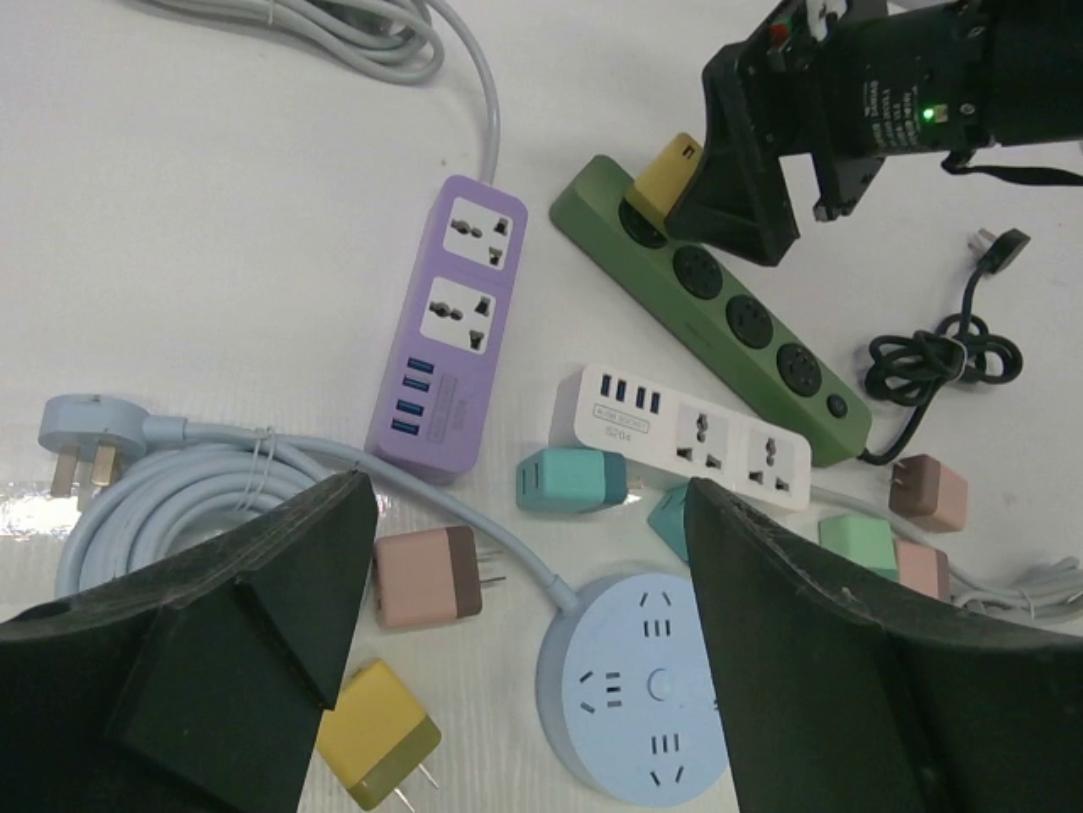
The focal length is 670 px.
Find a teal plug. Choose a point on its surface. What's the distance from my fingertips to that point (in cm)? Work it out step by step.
Where the fingertips would meet: at (528, 485), depth ≈ 15.0 cm
Teal plug: at (559, 481), depth ≈ 31.7 cm
Forward = object depth - fingertip depth = 31.7 - 15.0 = 16.7 cm
Right of the fingertips ≈ 1.0 cm
Down from the fingertips ≈ 1.7 cm
Straight-line distance = sqrt(forward^2 + right^2 + down^2) = sqrt(16.7^2 + 1.0^2 + 1.7^2) = 16.8 cm
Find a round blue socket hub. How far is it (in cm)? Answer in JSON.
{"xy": [626, 686], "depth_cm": 31.5}
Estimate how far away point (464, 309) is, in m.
0.33
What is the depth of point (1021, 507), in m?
0.52
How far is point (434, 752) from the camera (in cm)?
29.8
